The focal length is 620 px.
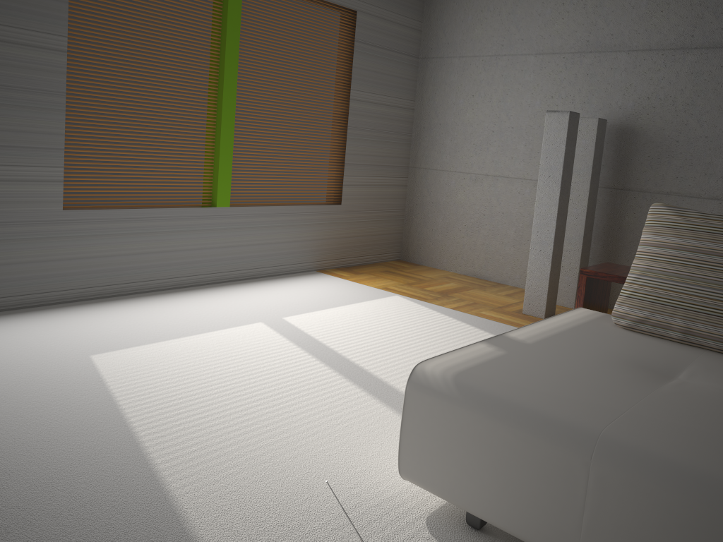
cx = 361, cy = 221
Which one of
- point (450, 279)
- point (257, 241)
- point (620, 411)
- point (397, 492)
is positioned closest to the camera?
point (620, 411)

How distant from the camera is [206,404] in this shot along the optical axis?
2.97 meters

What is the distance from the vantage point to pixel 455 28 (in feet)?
21.9

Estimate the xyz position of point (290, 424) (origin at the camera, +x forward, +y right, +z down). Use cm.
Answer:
(283, -32, 92)

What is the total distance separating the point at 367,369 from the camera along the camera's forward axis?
3.61m

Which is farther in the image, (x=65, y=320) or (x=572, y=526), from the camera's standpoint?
(x=65, y=320)

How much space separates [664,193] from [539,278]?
1358 mm

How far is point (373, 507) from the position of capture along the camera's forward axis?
2230 mm

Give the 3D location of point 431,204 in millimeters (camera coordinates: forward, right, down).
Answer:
(6970, 777, -188)

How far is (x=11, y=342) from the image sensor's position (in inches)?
140

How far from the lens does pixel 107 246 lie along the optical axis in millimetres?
4585

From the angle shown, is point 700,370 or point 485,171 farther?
point 485,171

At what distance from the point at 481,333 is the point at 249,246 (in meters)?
2.22

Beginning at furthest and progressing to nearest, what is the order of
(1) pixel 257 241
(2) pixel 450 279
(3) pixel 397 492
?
(2) pixel 450 279
(1) pixel 257 241
(3) pixel 397 492

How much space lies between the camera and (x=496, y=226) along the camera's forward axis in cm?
644

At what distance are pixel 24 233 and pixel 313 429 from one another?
2566 mm

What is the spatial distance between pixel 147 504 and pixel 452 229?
16.5ft

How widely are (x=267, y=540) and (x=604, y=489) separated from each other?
1049 mm

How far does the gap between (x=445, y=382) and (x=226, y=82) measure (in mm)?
3726

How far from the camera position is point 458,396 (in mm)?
2086

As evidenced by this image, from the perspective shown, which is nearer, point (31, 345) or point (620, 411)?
point (620, 411)

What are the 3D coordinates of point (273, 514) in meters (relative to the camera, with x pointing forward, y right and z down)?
(2.14, -0.30, 1.01)

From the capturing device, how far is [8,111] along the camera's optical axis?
3962 mm
